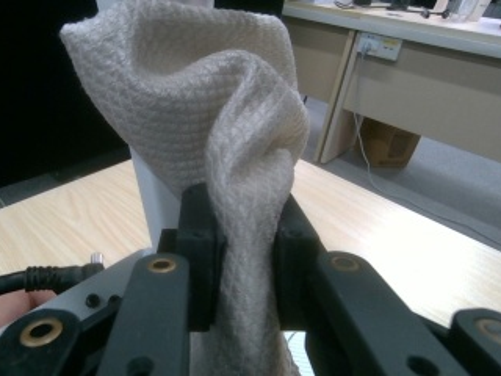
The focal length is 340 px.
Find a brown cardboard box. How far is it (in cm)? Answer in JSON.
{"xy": [389, 143], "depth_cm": 174.7}
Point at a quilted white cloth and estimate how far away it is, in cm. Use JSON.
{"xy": [185, 68], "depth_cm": 9.2}
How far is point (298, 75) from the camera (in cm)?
175.3
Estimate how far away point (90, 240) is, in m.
0.397
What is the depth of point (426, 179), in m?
1.786
